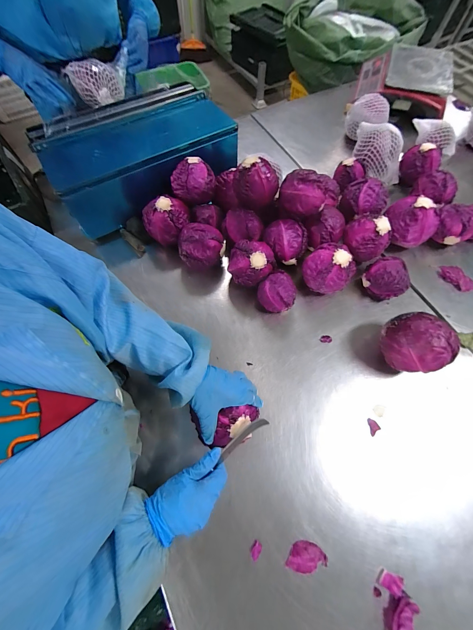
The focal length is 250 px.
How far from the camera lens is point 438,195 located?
2.336 ft

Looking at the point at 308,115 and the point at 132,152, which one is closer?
the point at 132,152

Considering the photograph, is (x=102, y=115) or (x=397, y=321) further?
(x=102, y=115)

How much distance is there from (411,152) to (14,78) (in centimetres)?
114.4

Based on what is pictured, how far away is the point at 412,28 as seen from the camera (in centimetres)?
117.5

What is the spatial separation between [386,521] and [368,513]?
3.4 cm

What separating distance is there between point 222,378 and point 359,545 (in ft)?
1.31

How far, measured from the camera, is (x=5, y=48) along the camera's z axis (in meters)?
0.65

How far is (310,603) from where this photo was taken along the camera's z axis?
42.2 cm

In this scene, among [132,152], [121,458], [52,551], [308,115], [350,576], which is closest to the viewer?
[52,551]

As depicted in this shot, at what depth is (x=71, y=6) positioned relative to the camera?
663mm

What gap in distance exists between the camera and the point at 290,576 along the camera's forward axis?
17.12 inches

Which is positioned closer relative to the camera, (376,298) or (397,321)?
(397,321)

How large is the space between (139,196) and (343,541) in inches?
38.78

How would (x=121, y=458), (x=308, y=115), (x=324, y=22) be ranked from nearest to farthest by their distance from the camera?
(x=121, y=458) < (x=308, y=115) < (x=324, y=22)

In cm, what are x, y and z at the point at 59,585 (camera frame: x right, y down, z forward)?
(-15.5, 23.7, 22.0)

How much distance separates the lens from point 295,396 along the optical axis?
0.56 metres

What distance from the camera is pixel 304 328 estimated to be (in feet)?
2.09

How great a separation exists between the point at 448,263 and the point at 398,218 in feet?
0.74

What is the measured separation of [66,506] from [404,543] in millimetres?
573

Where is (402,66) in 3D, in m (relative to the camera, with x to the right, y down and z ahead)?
(0.619, -0.927, 0.940)

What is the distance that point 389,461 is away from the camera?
520 mm

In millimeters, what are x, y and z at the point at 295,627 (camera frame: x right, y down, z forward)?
(96, 513, 413)
